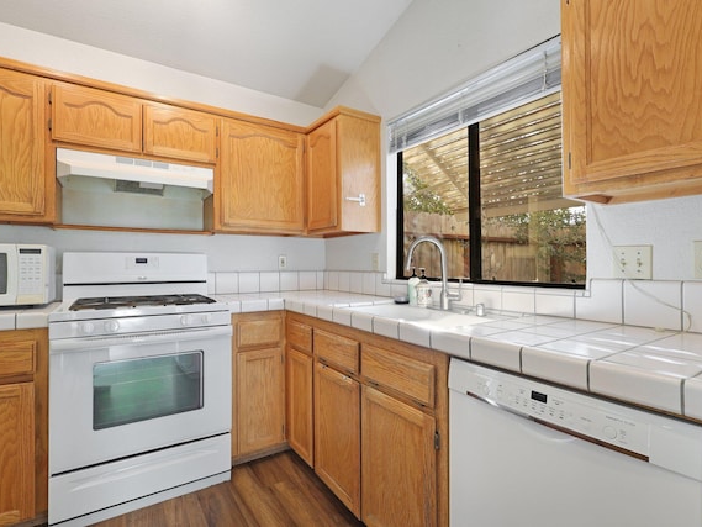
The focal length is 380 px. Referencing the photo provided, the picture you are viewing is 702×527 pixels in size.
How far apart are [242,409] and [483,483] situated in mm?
1476

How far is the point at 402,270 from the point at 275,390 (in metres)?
1.06

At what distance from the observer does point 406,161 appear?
2.47 metres

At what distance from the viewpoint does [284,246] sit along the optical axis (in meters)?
2.93

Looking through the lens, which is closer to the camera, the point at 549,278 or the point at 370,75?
the point at 549,278

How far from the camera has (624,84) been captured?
0.98 meters

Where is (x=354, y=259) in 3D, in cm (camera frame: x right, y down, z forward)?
(3, -3, 273)

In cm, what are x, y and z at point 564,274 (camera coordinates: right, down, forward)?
(90, 5, 159)

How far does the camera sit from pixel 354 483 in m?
1.61

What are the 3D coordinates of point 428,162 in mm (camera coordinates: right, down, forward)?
(476, -617, 2308)

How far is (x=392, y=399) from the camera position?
4.55 feet

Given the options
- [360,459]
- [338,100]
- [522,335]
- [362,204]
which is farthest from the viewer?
[338,100]

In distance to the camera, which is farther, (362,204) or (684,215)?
(362,204)

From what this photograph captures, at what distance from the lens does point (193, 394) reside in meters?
1.96

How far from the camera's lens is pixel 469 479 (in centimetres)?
109

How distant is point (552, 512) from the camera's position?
2.84 ft

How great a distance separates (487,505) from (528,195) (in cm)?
130

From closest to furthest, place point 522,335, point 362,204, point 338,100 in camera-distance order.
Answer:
1. point 522,335
2. point 362,204
3. point 338,100

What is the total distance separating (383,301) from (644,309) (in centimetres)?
123

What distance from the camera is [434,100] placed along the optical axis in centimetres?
209

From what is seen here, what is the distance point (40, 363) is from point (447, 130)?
2.22 m

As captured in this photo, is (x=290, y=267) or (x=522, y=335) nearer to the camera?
(x=522, y=335)

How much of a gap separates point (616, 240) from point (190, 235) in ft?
7.72
